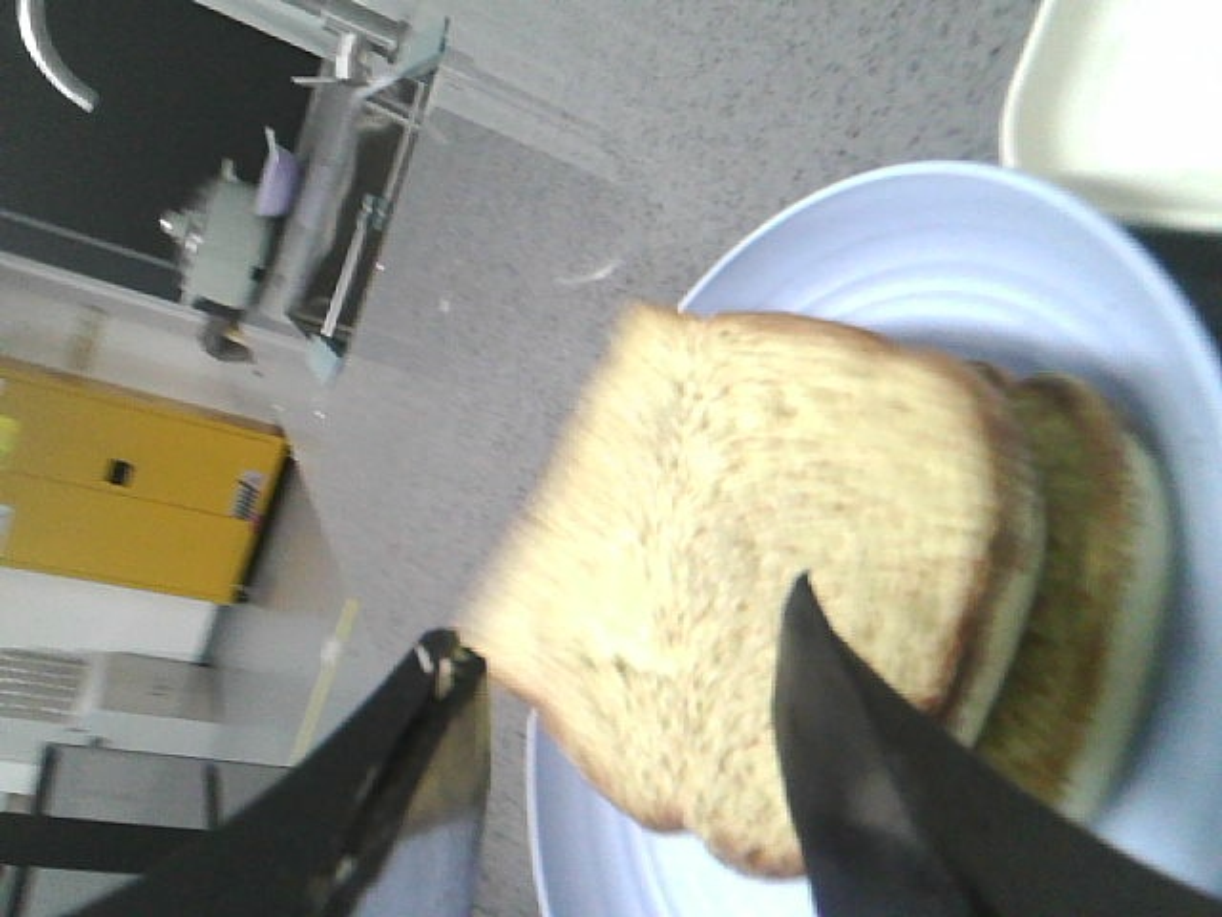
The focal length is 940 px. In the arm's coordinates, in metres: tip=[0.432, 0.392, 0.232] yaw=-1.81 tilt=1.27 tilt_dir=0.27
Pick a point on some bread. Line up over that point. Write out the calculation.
Bread: pixel (739, 453)
Going straight down, the gripper lands at: (1095, 796)
Gap right in the image ≈ -0.030 m
Gap up in the image ≈ 0.071 m
Image right, in the arm's axes = (cos(yaw), sin(yaw)) = (cos(-1.81), sin(-1.81)) = (-0.237, -0.972)
Image up, in the arm's axes = (-sin(yaw), cos(yaw)) = (0.972, -0.237)
Move = gap right * image right + gap up * image up = -0.030 * (-0.237, -0.972) + 0.071 * (0.972, -0.237) = (0.076, 0.012) m
Goal = tip + move = (0.432, 0.392) + (0.076, 0.012) = (0.508, 0.404) m
Length of the move = sqrt(0.076^2 + 0.012^2) = 0.077 m
Lined up to begin with (within 0.02 m)? 0.077 >= 0.02, so no
